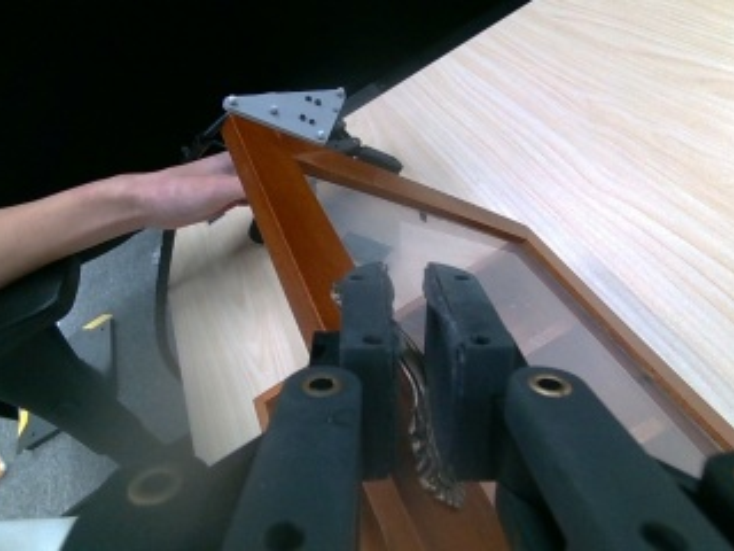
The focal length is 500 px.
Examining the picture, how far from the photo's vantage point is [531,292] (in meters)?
0.294

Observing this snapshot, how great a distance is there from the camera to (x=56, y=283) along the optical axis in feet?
1.351

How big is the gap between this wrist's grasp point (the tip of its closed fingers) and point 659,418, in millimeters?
193

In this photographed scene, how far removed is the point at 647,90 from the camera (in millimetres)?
412

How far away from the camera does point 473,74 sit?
20.24 inches

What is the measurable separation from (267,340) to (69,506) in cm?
127.6

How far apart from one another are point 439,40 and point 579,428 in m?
0.676

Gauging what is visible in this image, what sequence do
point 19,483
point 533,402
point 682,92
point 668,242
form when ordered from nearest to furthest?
point 533,402, point 668,242, point 682,92, point 19,483

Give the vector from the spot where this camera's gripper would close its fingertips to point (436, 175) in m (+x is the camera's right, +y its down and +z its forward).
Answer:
(0.055, -0.096, 0.338)

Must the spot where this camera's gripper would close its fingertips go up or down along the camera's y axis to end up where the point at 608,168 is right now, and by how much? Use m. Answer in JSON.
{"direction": "up", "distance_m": 0.088}

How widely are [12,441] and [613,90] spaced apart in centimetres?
185.8

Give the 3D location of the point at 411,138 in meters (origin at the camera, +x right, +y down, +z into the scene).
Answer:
(0.044, -0.135, 0.493)

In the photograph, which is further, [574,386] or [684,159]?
[684,159]

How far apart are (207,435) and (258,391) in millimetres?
51

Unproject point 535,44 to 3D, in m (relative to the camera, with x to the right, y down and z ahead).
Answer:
(0.170, -0.233, 0.503)

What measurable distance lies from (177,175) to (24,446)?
1547mm

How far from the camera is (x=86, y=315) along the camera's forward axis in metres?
1.776

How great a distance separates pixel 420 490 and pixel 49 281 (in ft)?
1.369

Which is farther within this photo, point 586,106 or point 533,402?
point 586,106

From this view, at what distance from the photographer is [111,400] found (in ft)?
1.814

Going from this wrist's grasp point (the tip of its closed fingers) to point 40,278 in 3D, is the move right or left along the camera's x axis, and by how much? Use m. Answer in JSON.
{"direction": "left", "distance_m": 0.285}

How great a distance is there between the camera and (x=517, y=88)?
18.74 inches

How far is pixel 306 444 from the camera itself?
0.201 ft

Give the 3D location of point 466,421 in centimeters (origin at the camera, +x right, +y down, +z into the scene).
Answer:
(1.7, 2.5, 8.4)

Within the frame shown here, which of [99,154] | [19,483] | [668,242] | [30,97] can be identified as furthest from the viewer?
[19,483]

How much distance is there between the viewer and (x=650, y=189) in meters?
0.358

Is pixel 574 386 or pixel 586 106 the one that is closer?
pixel 574 386
